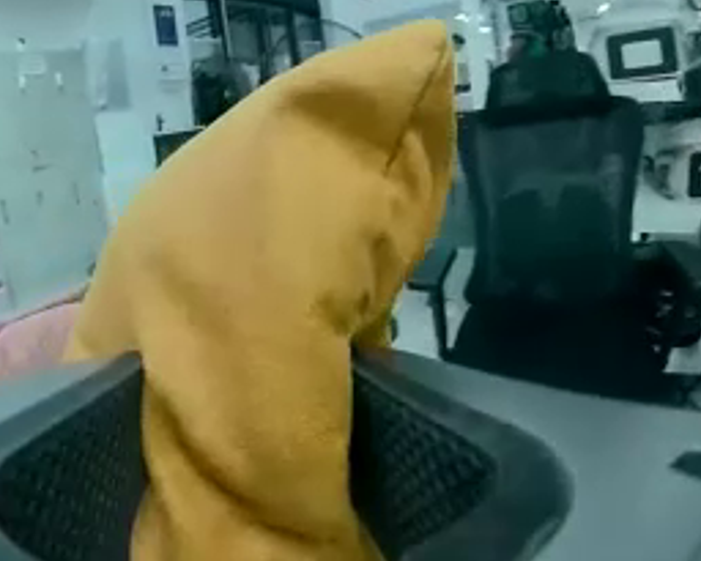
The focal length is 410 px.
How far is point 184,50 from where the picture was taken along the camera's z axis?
3.445 m

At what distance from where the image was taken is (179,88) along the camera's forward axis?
11.425 ft

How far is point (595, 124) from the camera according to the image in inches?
40.57

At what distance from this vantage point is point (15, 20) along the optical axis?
1.988 metres

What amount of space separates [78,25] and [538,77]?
3.428m

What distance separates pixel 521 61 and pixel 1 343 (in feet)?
4.274

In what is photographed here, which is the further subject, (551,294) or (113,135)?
(113,135)

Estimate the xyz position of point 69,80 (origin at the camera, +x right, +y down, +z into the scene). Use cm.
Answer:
(-196.5, -134.0, 221.7)

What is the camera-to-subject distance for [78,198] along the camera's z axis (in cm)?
250.8

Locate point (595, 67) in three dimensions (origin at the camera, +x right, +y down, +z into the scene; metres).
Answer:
(0.663, -0.495, 0.944)

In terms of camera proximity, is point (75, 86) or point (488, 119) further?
point (75, 86)

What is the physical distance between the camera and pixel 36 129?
2.113 meters

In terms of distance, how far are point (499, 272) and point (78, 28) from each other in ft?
11.548

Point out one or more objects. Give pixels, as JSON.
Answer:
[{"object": "orange pillow", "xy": [291, 247]}]

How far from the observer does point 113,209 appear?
2.783m

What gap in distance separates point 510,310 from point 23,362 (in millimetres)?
1153

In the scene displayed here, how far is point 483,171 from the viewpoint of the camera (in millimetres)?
1155
